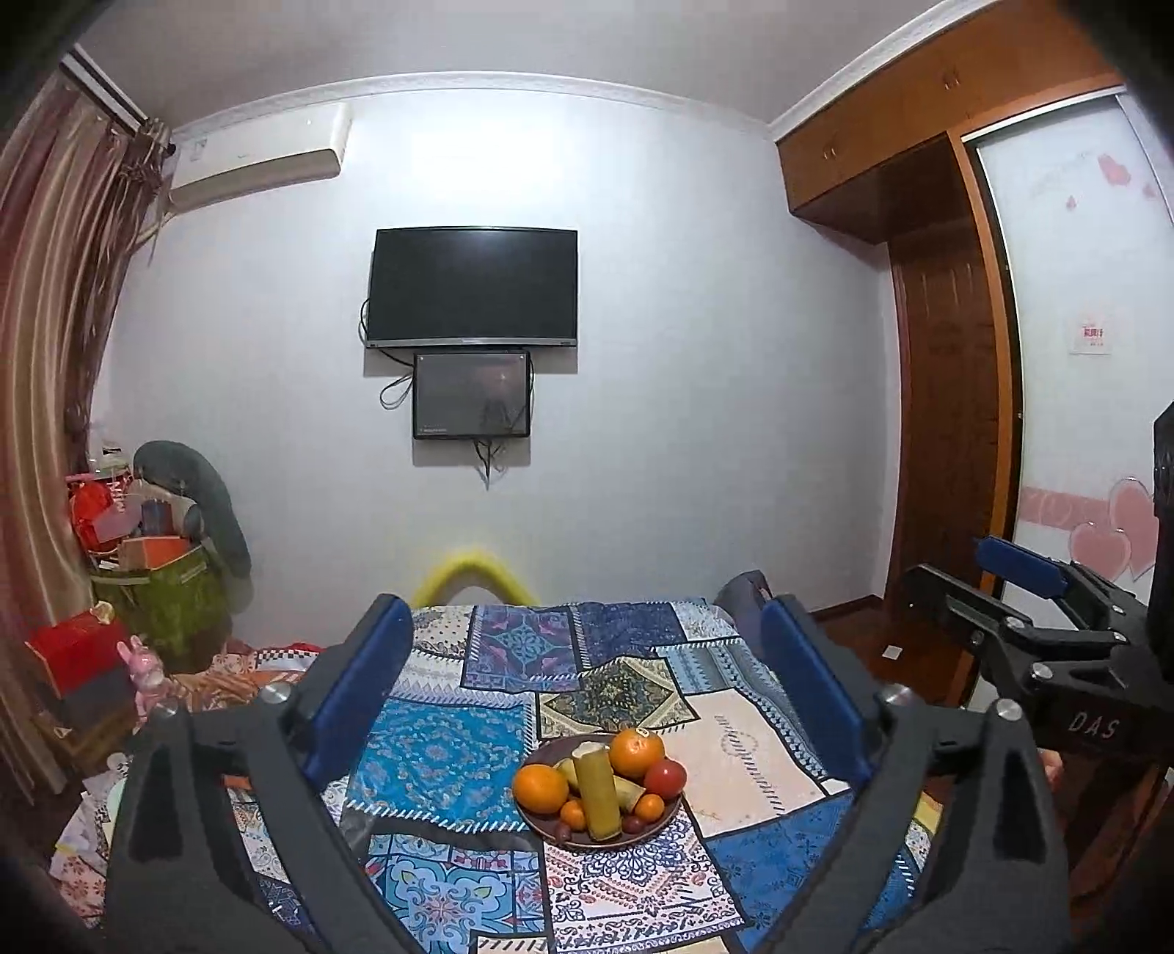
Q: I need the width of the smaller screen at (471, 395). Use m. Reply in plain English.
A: The physical width of the smaller screen at (471, 395) comes out to 0.403 meters.
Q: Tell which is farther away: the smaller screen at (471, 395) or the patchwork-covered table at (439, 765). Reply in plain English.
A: Between the smaller screen at (471, 395) and the patchwork-covered table at (439, 765), the one lying at greater depth is the smaller screen.
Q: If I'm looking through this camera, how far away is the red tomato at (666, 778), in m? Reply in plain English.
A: The red tomato at (666, 778) lies at roughly 0.409 meters from the camera.
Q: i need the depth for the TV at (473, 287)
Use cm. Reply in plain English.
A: The TV at (473, 287) has a depth from the camera of 140.0 centimeters.
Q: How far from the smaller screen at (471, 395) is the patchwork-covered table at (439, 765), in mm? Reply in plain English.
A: Between the patchwork-covered table at (439, 765) and the smaller screen at (471, 395), the distance is 1173 millimeters.
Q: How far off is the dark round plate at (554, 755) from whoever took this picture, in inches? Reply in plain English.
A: The dark round plate at (554, 755) appears at a camera distance of 19.3 inches.
